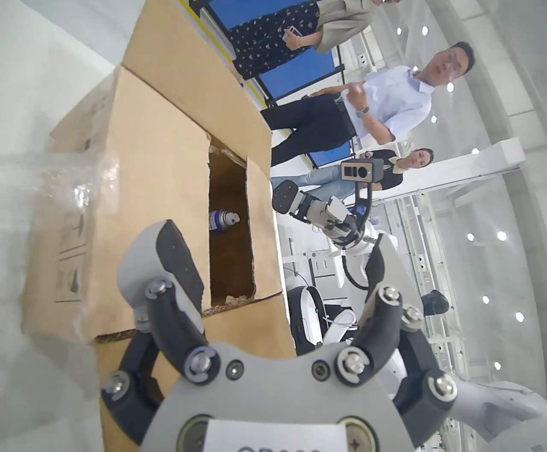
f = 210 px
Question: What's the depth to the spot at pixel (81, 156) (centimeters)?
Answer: 16.5 cm from the camera.

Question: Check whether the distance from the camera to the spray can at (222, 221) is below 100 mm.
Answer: No.

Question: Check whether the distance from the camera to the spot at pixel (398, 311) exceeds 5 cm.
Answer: Yes.

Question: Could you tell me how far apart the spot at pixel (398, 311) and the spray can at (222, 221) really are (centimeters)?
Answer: About 32.7 cm apart.

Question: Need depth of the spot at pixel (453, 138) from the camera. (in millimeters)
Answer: The depth is 4761 mm.

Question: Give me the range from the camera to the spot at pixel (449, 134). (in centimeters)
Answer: I'd say 486.8 cm.

